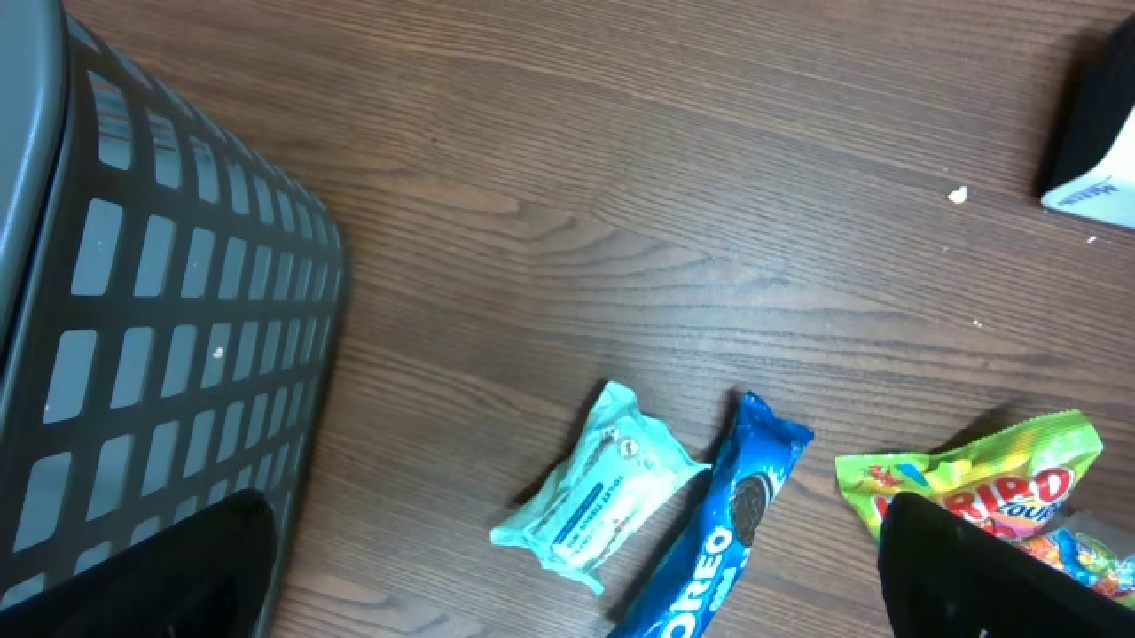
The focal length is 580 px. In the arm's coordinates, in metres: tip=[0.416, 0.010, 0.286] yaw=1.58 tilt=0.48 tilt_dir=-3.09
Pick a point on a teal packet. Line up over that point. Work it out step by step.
Teal packet: at (628, 466)
Spot straight below the gripper: (578, 380)
Gap right in the image ≈ 0.032 m
Gap up in the image ≈ -0.051 m
Image right, in the arm's axes = (cos(yaw), sin(yaw)) = (cos(1.58), sin(1.58)) = (-0.009, 1.000)
Image up, in the arm's axes = (-sin(yaw), cos(yaw)) = (-1.000, -0.009)
Move = gap right * image right + gap up * image up = 0.032 * (-0.009, 1.000) + (-0.051) * (-1.000, -0.009) = (0.051, 0.032) m
Goal = tip + move = (0.416, 0.010) + (0.051, 0.032) = (0.467, 0.042) m
Distance to move = sqrt(0.051^2 + 0.032^2) = 0.060 m
Lined up already (within 0.02 m)? 0.060 >= 0.02, so no
